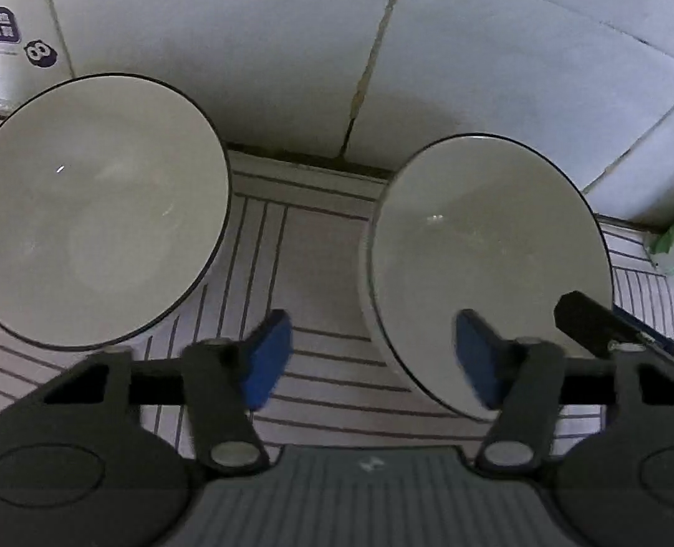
Checking: how far is point [361, 399] from my camera right now? I need it in millimeters. Answer in JSON. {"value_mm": 207}
Checking: how far is point [652, 365] from my camera right now? I need it in millimeters. Answer in JSON. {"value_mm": 76}
Checking: how far is point [346, 253] from my camera right now? I need it in millimeters. Answer in JSON. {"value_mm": 233}
Checking: how far is point [267, 65] from my camera right now? I need it in millimeters. Answer in JSON. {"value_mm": 192}
Checking: how far is point [601, 114] from my camera right now? I need it in millimeters. Answer in JSON. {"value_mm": 195}
Checking: how far is point [524, 0] from my camera right now? I need it in millimeters. Answer in JSON. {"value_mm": 147}
How far does point [146, 22] lie from the point of view of this shot? I need it in millimeters. Answer in JSON. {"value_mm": 170}
I'd like to know the distance between point [346, 253] and point [267, 65]. I need it in millimeters. Answer in JSON. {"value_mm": 98}
